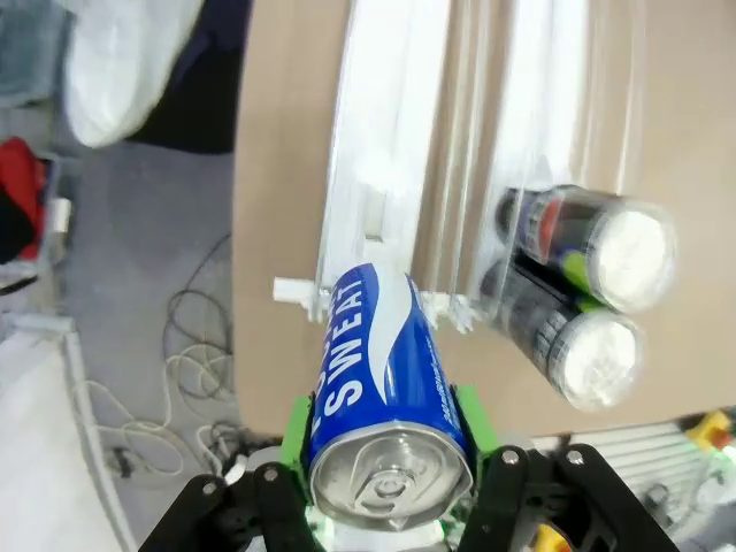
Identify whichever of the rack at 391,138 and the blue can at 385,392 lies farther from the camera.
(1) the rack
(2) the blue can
1
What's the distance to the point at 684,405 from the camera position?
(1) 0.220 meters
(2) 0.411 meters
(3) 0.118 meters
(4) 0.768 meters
2
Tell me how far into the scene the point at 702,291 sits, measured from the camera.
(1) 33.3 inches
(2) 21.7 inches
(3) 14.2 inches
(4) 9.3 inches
3
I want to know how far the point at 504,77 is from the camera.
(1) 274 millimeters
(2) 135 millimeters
1
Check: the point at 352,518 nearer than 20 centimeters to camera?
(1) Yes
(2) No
1
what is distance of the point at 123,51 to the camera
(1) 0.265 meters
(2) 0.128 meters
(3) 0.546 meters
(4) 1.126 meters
3
